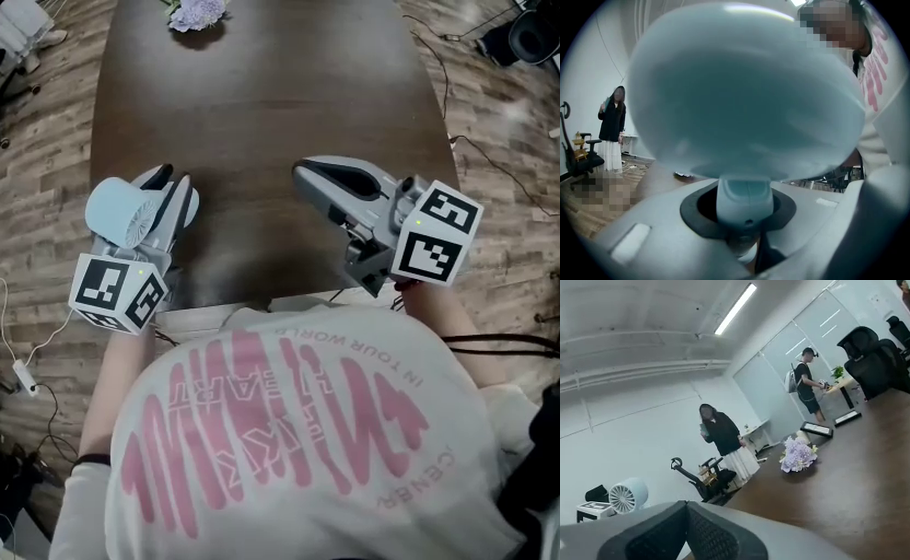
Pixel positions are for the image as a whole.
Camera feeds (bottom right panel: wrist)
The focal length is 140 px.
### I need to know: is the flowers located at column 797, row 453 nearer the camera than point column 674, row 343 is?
Yes

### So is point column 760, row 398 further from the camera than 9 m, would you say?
No

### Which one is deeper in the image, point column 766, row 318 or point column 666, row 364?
Comparing point column 666, row 364 with point column 766, row 318, the object at greater depth is point column 766, row 318.

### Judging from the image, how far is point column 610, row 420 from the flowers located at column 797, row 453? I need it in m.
The real-world distance between point column 610, row 420 and the flowers located at column 797, row 453 is approximately 2.70 m.

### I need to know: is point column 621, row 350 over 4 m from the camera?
No

